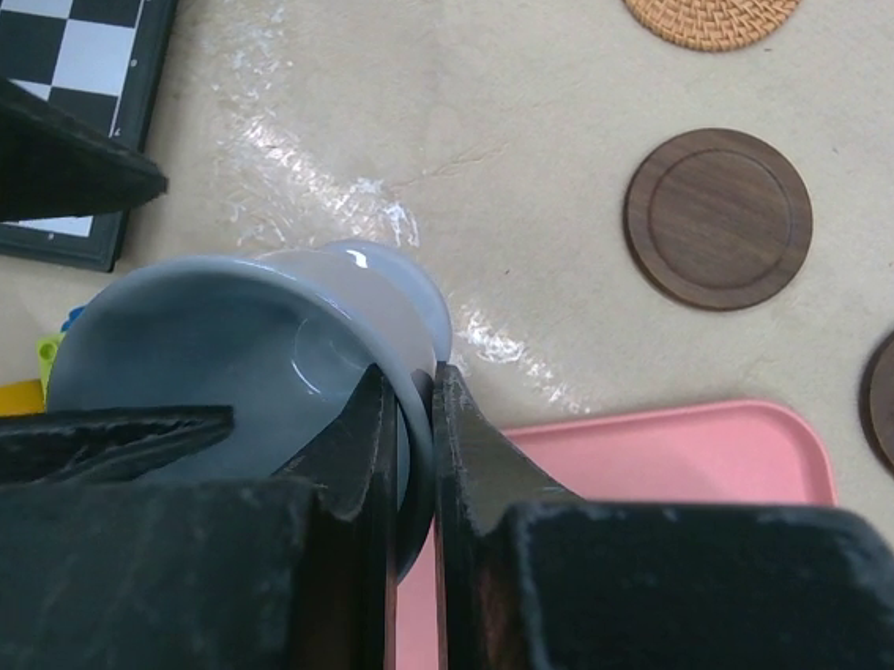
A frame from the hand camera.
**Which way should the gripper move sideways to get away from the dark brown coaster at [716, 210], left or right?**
Left

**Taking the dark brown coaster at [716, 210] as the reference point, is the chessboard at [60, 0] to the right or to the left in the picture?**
Left

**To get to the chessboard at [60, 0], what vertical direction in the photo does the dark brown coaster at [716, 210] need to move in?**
Up

